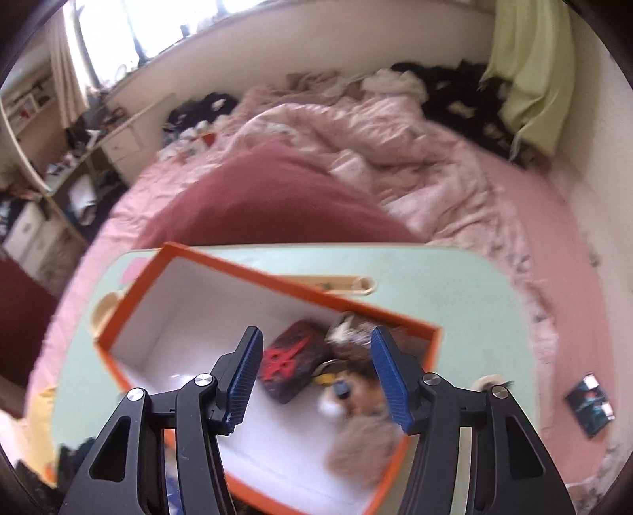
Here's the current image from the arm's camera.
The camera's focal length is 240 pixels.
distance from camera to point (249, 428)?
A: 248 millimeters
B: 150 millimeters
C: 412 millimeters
B

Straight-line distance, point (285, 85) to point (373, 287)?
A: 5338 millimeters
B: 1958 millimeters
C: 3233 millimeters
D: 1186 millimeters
D

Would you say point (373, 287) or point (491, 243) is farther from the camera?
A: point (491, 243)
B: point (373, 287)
A

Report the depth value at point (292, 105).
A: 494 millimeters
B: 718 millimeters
A

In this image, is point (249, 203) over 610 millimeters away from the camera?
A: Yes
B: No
B

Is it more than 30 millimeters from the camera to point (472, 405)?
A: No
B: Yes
B

